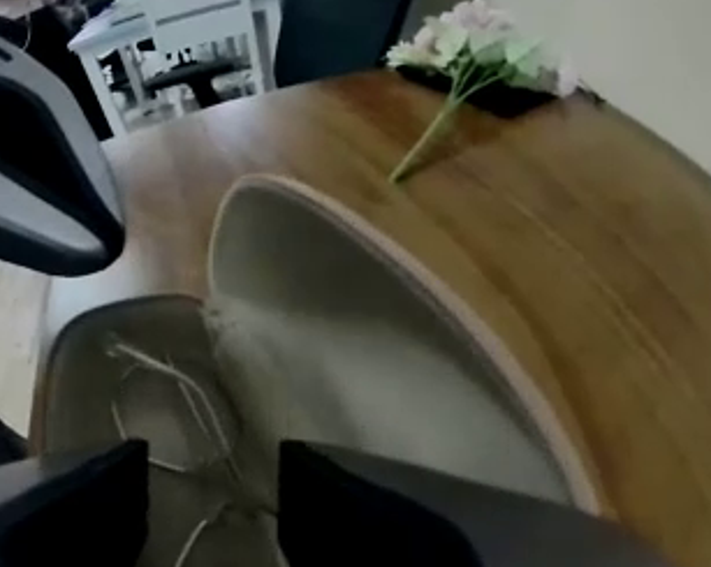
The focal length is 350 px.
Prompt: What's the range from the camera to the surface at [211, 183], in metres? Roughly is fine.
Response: ~0.25 metres.

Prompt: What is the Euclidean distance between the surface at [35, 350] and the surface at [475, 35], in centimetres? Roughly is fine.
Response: ~132 centimetres.

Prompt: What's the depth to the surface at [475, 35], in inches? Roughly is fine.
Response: ~13 inches.

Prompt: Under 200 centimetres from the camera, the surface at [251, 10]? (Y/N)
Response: Y.

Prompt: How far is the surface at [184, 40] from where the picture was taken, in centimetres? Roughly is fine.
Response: ~95 centimetres.

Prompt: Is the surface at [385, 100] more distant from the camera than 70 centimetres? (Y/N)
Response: N.

